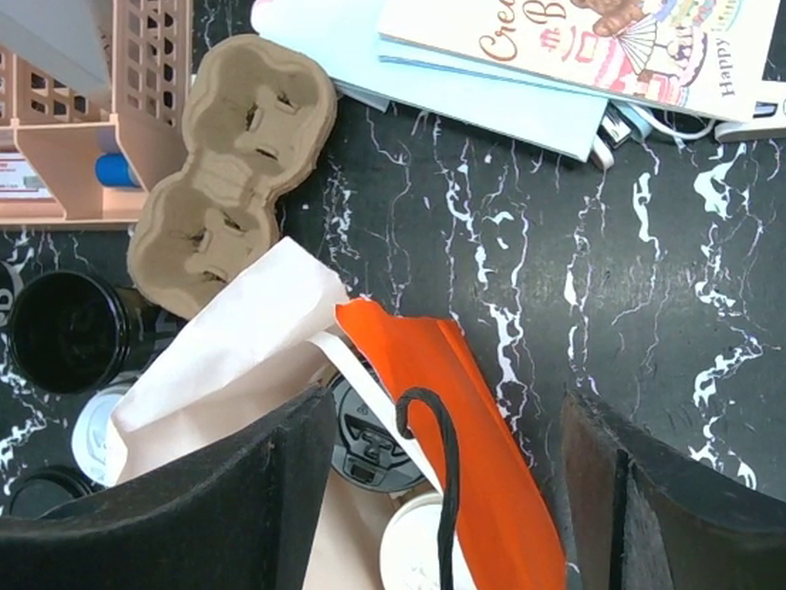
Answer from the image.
A caption banner slides in from one edge of the photo. From which edge, top or bottom, must it come to cover the takeout coffee at (410,565) before the black-lidded cup at (370,441)? Answer in JSON. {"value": "bottom"}
If a horizontal line sweeps down the photo from its top edge, which would it touch first, the black-lidded cup at (370,441) or the takeout coffee at (410,565)? Answer in JSON. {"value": "the black-lidded cup"}
